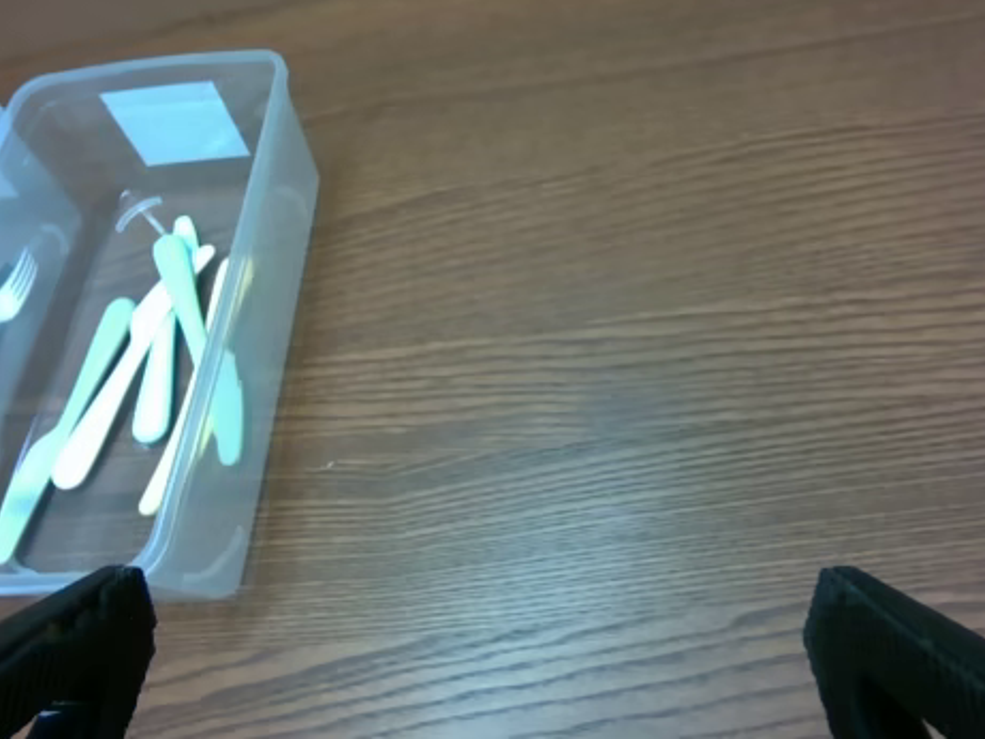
The straight-line distance between the gripper tips and the white plastic utensil at (30, 479) is 40.7 centimetres.
